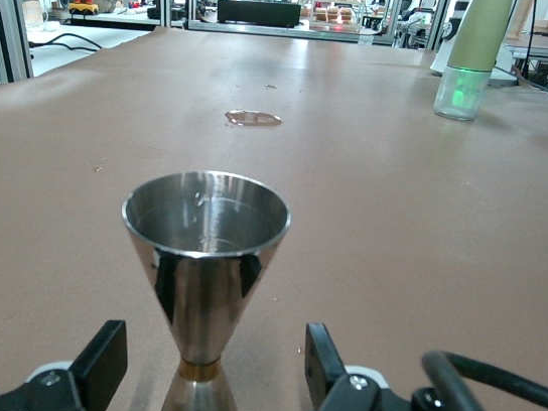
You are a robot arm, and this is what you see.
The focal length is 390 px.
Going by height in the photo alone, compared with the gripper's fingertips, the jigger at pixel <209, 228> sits higher.
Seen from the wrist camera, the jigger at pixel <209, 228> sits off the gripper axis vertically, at 2 inches up.
